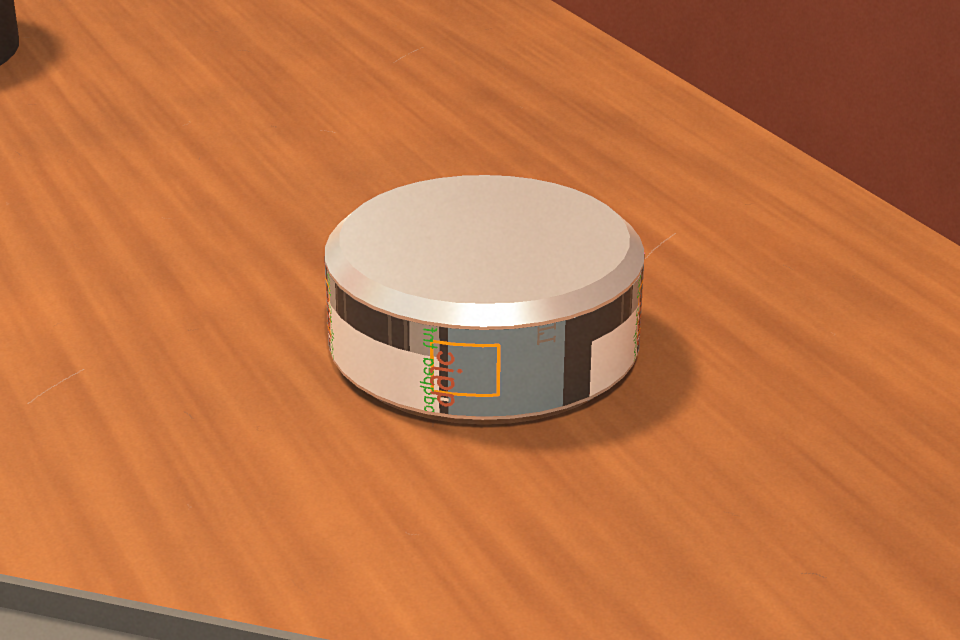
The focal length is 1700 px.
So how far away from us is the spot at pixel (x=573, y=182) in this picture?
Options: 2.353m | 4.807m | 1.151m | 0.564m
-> 0.564m
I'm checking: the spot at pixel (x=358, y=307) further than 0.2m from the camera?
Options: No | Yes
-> Yes
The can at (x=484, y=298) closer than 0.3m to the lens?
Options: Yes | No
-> No
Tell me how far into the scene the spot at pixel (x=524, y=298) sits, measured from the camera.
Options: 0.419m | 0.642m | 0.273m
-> 0.419m
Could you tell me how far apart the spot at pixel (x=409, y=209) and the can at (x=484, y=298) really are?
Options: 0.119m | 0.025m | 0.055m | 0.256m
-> 0.055m
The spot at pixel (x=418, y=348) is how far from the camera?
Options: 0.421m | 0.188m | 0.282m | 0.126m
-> 0.421m
